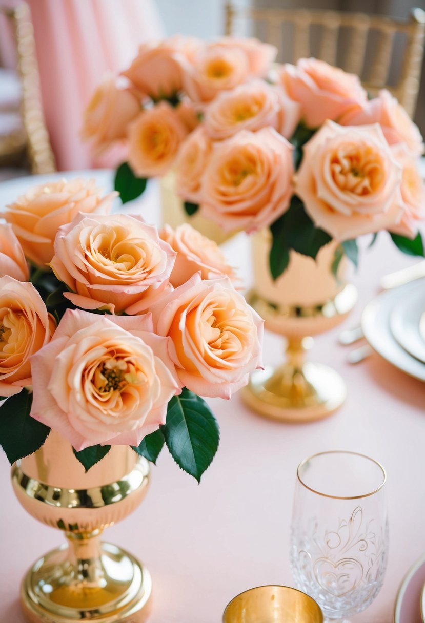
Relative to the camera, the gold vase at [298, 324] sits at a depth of 95.4 cm.
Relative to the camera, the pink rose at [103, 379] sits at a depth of 64.1 cm.
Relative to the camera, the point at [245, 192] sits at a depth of 87.0 cm.
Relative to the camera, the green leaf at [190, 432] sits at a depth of 69.9 cm.
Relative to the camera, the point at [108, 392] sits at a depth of 63.9 cm.
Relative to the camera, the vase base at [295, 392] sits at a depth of 95.9 cm.
